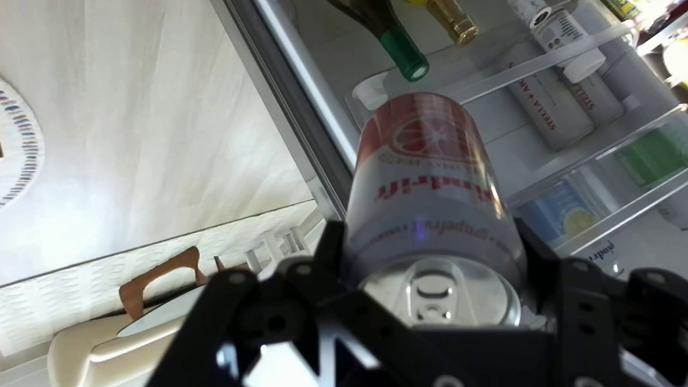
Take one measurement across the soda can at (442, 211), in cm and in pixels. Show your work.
Real span ≈ 5.9 cm
Edge pixels: (350, 202), (512, 219)
Span in the image = sqrt((512 - 350)^2 + (219 - 202)^2) = 163 px
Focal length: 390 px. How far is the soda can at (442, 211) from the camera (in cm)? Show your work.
Distance from the camera = focal length * real span / span in the image = 390 * 5.9 / 163 = 14.1 cm
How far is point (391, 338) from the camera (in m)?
0.084
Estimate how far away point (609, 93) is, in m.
0.524
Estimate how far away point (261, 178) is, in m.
2.761
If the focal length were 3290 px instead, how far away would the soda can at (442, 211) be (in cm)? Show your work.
Distance from the camera = focal length * real span / span in the image = 3290 * 5.9 / 163 = 119.1 cm
